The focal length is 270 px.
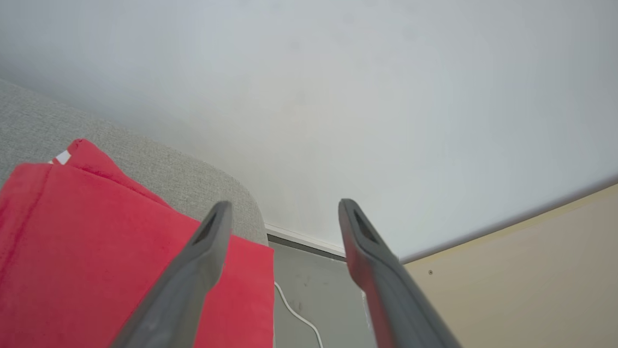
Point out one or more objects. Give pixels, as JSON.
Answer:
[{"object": "floor", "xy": [299, 278]}]

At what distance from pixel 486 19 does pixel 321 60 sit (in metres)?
0.207

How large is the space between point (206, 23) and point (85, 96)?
0.191 m

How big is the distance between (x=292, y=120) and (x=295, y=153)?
6.7 cm

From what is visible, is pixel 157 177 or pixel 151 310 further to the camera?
pixel 157 177

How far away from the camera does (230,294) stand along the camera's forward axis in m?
0.208

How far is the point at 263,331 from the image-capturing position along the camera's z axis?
209 millimetres

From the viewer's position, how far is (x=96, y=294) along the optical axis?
135mm

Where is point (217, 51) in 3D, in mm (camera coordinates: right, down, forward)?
(-108, -143, 321)

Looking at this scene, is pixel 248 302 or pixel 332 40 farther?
pixel 332 40

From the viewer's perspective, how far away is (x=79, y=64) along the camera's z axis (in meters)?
0.306

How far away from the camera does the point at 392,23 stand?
0.326 metres

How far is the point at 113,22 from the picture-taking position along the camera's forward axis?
28.4 cm

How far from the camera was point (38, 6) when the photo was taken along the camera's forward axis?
260mm

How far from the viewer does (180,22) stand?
0.964 feet

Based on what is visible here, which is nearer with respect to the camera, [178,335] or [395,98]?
[178,335]

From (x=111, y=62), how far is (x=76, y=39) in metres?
0.038

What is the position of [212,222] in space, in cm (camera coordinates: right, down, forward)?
(-3.5, 1.7, 9.3)
